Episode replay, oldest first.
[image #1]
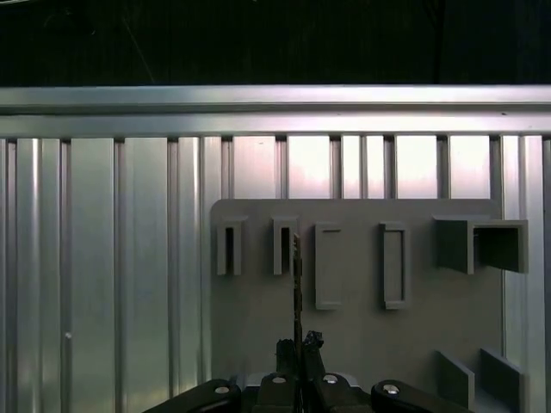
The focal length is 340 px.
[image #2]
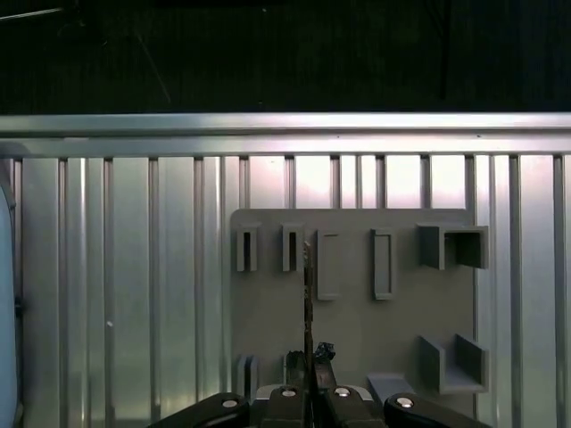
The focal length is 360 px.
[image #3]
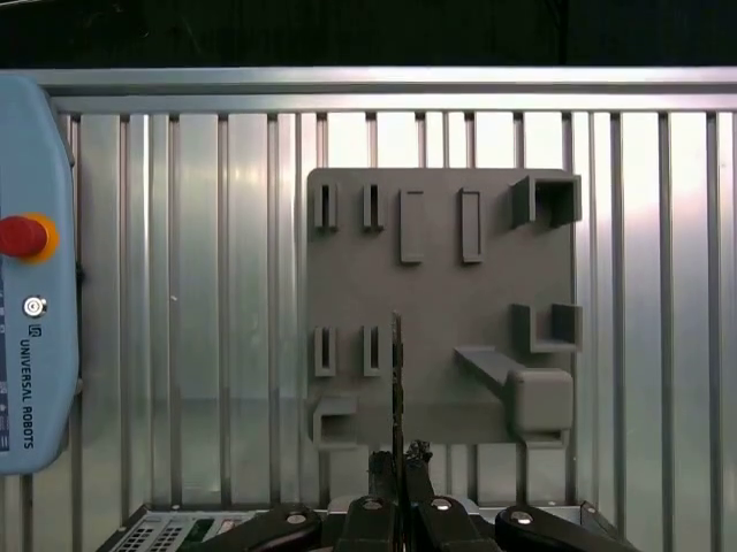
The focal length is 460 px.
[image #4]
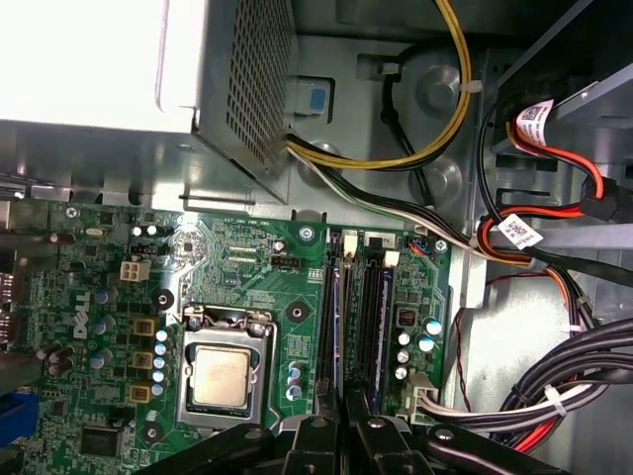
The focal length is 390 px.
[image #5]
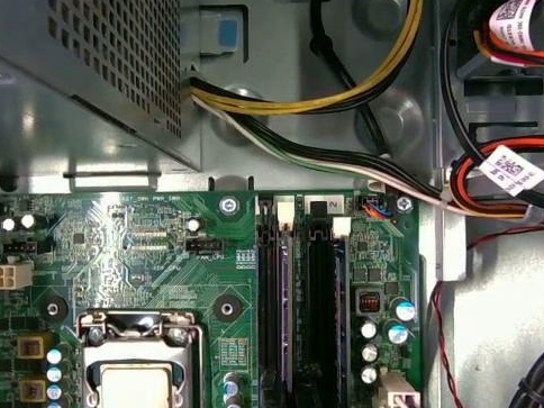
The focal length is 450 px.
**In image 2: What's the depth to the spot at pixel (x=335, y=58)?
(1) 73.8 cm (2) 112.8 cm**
(2) 112.8 cm

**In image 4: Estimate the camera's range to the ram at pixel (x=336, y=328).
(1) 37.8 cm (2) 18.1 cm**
(2) 18.1 cm

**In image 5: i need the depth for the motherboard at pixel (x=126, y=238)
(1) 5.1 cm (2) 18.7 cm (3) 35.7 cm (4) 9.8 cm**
(2) 18.7 cm

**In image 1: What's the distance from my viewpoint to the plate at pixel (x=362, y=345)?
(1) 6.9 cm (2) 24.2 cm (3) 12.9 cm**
(2) 24.2 cm

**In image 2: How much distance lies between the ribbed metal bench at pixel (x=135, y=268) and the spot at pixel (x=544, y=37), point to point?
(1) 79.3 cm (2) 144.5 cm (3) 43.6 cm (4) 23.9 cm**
(2) 144.5 cm

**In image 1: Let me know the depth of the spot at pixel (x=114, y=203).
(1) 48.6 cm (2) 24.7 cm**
(2) 24.7 cm

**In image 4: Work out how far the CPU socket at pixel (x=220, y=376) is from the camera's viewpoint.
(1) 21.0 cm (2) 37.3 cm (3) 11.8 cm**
(1) 21.0 cm

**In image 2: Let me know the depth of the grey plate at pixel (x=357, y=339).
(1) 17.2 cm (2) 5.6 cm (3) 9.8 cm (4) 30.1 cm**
(4) 30.1 cm

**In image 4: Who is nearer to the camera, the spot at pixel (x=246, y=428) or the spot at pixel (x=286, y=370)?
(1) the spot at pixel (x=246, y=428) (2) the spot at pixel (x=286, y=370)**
(1) the spot at pixel (x=246, y=428)

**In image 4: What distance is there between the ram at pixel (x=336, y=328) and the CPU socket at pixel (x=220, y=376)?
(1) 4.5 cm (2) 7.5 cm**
(2) 7.5 cm

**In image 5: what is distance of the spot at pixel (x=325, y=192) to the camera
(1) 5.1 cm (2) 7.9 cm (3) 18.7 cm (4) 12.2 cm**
(3) 18.7 cm

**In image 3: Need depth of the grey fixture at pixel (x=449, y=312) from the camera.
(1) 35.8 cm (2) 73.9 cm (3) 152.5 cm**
(1) 35.8 cm

